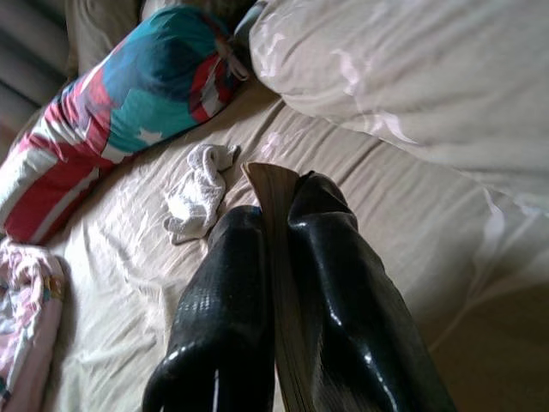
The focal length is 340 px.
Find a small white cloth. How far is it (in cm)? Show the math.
Position in the image: (195, 197)
Opposite edges: (181, 242), (210, 145)
Size in pixels = √((210 - 181)² + (242 - 145)²) = 101 px
Actual size ≈ 16.8 cm
Distance from the camera = focal length × actual size / size in pixels = 340 × 16.8 / 101 = 56.6 cm
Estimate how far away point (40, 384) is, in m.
0.581
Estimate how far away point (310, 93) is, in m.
0.433
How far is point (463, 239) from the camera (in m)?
0.272
